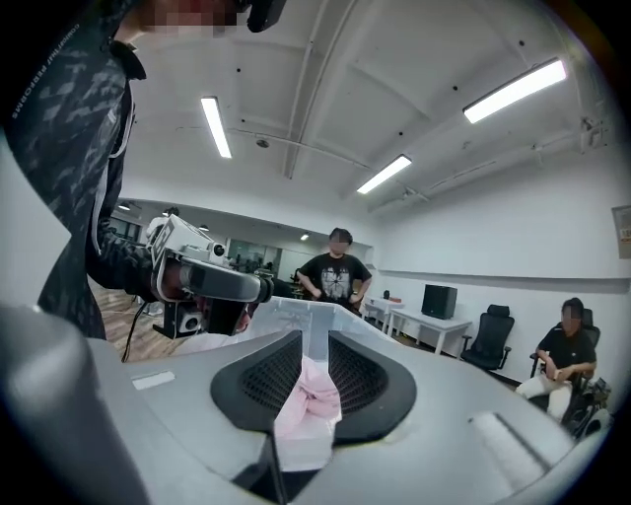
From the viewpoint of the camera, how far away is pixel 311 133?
205.4 centimetres

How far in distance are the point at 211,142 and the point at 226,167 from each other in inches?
27.45

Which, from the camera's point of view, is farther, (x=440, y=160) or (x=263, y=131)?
(x=263, y=131)

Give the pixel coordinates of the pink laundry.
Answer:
[308,404]

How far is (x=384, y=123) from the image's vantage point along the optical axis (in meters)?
1.666

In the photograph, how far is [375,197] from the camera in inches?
145.64

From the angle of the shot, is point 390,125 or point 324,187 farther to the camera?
point 324,187

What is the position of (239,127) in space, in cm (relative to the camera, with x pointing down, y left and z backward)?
(-249.7, 147.7, -215.6)

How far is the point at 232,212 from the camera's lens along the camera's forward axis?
309.2cm

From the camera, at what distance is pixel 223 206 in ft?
9.942

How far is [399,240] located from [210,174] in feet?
16.188

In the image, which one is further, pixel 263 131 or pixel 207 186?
pixel 207 186

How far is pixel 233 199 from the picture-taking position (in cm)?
310.3

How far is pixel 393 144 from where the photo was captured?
198.3 centimetres

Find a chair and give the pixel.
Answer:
[589,333]

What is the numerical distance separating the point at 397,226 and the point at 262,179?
3.596m

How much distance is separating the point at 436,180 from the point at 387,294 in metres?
2.575

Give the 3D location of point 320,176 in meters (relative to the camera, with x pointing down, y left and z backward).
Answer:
(-1.953, -0.128, -3.341)

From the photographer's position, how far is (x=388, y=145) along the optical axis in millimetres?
2033
